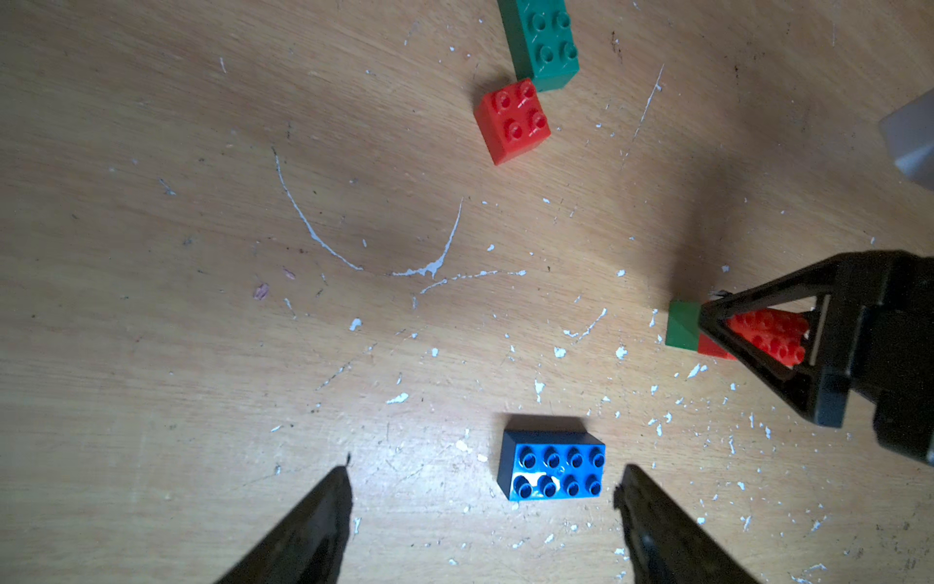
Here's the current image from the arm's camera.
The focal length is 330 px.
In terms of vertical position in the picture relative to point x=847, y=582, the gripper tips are further up.
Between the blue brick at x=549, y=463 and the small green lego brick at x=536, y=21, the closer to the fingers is the blue brick.
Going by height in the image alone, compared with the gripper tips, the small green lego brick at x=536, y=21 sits higher.
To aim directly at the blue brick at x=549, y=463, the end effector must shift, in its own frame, down.
